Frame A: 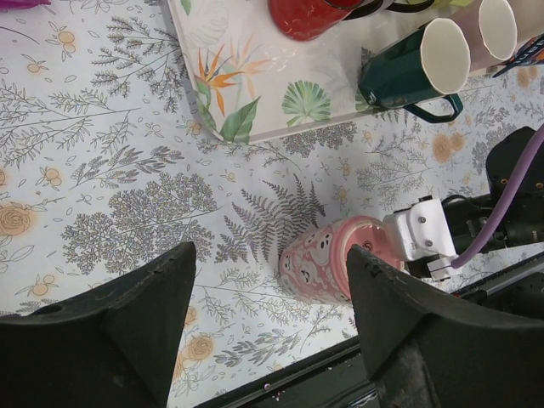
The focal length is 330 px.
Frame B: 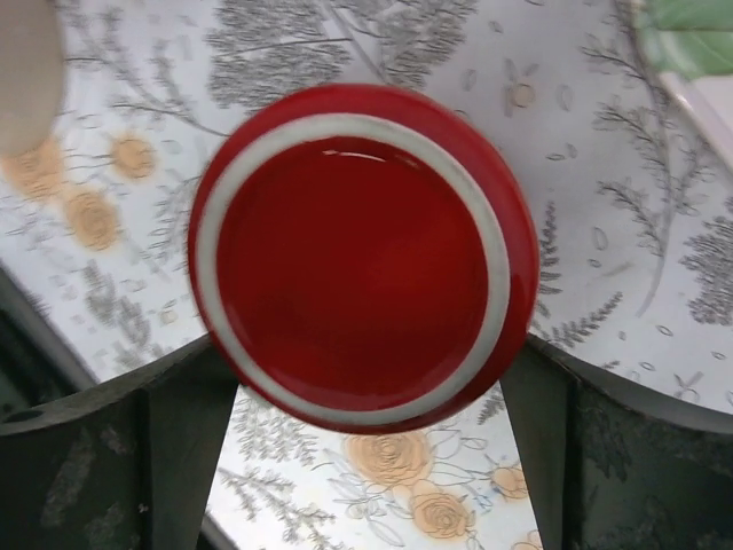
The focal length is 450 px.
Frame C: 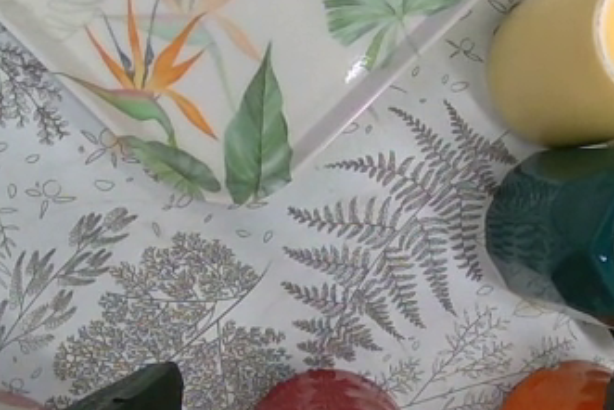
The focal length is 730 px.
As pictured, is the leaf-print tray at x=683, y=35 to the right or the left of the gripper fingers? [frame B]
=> right
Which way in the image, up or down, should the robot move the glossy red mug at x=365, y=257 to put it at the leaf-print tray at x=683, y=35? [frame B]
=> up
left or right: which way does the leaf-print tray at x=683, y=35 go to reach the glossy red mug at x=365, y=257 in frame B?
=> left
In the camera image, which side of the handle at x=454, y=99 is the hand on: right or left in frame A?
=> left
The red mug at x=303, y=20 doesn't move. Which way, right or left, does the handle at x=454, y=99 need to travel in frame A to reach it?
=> left
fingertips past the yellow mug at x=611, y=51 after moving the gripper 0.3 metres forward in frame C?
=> yep
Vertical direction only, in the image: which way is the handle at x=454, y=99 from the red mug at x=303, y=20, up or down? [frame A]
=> down
